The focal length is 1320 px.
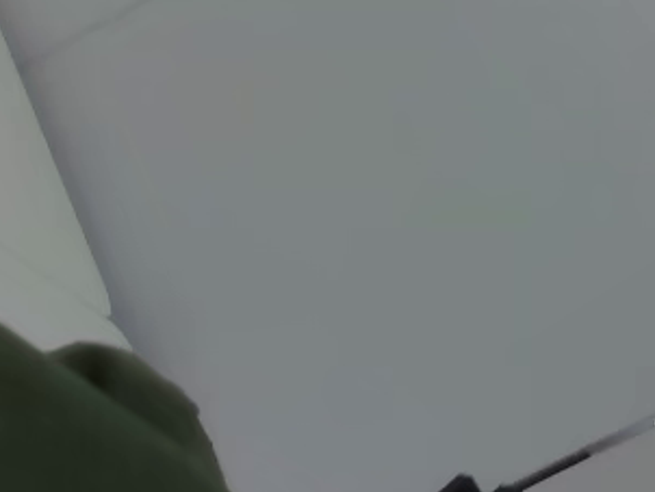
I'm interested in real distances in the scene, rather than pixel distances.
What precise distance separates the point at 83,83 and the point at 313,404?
0.832 feet

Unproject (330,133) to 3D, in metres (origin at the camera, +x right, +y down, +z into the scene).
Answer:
(0.002, -0.066, 0.769)

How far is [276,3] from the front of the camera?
80.0 cm

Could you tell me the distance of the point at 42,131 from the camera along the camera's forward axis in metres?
0.812

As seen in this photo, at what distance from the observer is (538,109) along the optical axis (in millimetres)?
744

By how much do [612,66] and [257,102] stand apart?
204 millimetres

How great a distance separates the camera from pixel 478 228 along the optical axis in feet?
2.406

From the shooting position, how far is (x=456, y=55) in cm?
76.4

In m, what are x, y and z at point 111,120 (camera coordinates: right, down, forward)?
(-0.133, -0.078, 0.804)

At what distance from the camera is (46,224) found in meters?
0.701

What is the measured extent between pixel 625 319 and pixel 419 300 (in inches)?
4.24

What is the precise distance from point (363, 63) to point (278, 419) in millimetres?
214

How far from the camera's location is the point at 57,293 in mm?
657

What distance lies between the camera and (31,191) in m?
0.705

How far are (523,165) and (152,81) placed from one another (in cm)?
23.3

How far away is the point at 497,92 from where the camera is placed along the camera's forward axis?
29.62 inches

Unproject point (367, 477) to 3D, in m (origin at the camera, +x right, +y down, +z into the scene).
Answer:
(0.021, 0.123, 0.710)

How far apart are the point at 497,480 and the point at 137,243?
24.8cm
